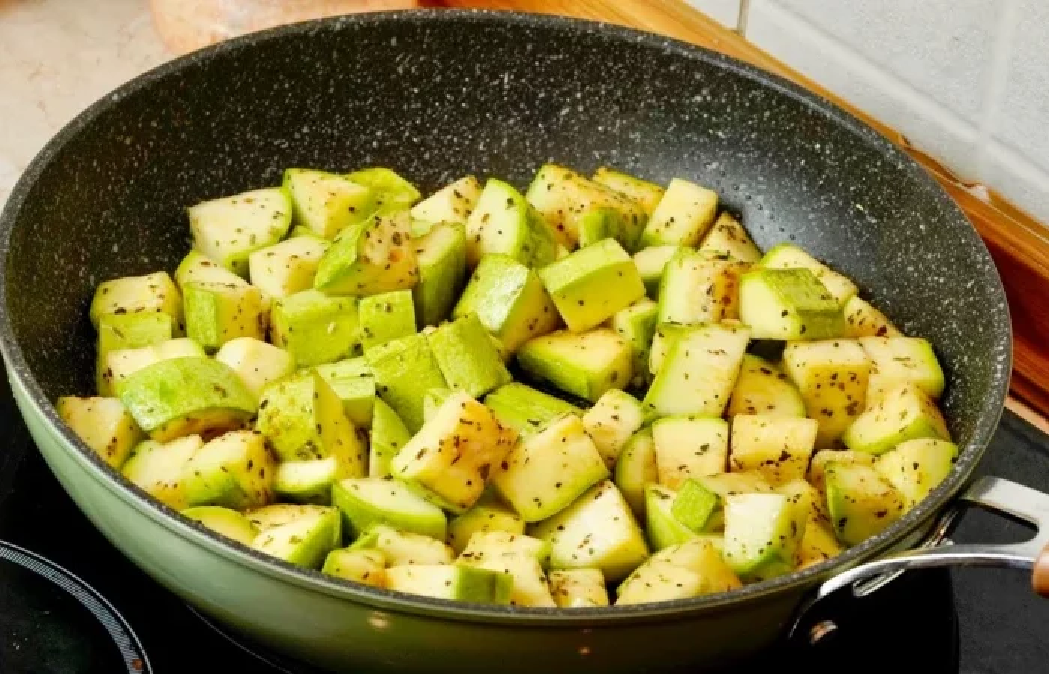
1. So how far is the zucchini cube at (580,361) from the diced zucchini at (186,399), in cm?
I get 10.9 cm.
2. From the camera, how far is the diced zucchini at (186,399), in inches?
That's 21.7 in.
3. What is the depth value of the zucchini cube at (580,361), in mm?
587 mm, roughly.
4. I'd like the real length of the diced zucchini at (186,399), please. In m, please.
I'd put the diced zucchini at (186,399) at 0.035 m.
